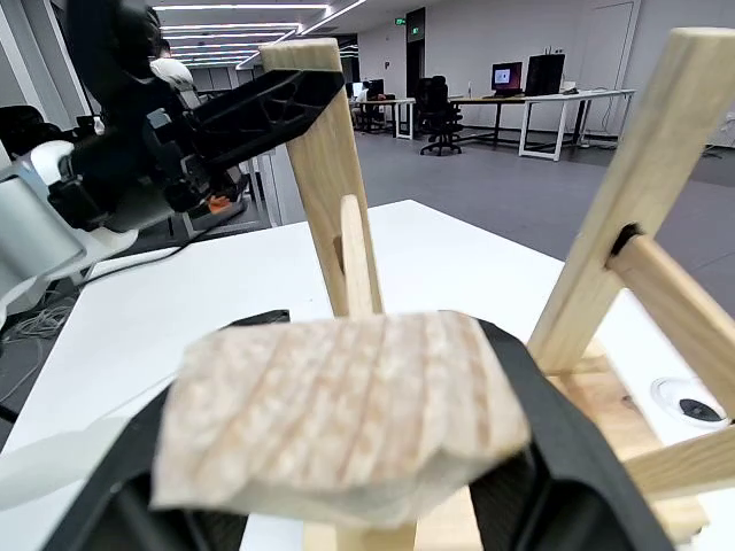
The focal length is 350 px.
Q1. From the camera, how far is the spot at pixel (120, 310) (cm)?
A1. 48.7 cm

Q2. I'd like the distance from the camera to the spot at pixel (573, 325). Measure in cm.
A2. 23.3 cm

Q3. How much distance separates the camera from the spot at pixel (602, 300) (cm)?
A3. 22.2 cm

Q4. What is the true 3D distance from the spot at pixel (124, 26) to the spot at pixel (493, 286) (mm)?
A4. 450 mm

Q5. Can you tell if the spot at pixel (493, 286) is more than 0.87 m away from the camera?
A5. No

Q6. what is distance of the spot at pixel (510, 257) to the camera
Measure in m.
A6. 0.556 m

